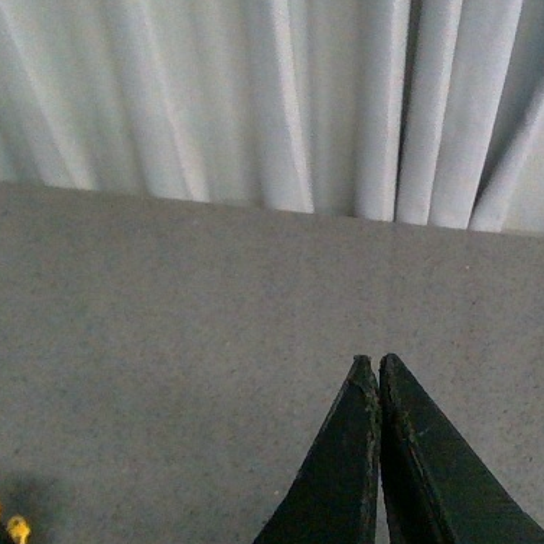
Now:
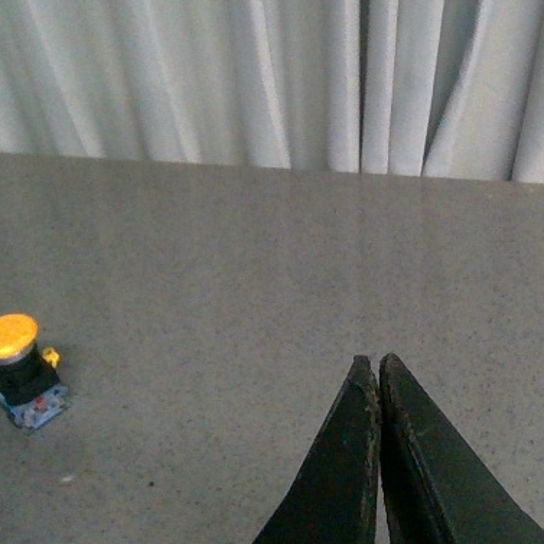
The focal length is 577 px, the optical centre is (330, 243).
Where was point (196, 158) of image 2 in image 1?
[203, 196]
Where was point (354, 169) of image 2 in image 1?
[388, 218]
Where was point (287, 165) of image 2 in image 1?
[310, 209]
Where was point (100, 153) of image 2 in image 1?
[90, 186]
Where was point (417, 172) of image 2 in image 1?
[464, 225]
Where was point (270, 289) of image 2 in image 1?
[297, 393]
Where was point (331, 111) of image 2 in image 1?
[364, 150]
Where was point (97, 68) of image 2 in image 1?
[86, 86]
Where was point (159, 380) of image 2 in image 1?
[160, 543]
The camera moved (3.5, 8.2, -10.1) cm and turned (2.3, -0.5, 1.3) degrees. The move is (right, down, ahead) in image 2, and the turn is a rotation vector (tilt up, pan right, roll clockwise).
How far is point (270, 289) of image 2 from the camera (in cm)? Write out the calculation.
In image 1: (297, 393)
Lens distortion: small
With the camera's turn undone = (297, 393) rotated by (-2.3, 0.5, -1.3) degrees = (305, 419)
Disparity in y = 419 - 289 = 130 px
Pixels from centre = 419 - 243 = 176 px
Depth = (focal length · move down - pixels from centre · move ahead) / disparity = (577 · 8.2 - 176 · (-10.1)) / 130 = (4731.4 - (-1777.6)) / 130 = 6509 / 130 = 50.1 cm
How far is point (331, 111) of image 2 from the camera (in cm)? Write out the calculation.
In image 1: (364, 150)
Lens distortion: small
With the camera's turn undone = (364, 150) rotated by (-2.3, 0.5, -1.3) degrees = (367, 173)
Disparity in y = 173 - 111 = 62 px
Pixels from centre = 173 - 243 = -70 px
Depth = (focal length · move down - pixels from centre · move ahead) / disparity = (577 · 8.2 - (-70) · (-10.1)) / 62 = (4731.4 - 707) / 62 = 4024.4 / 62 = 64.9 cm
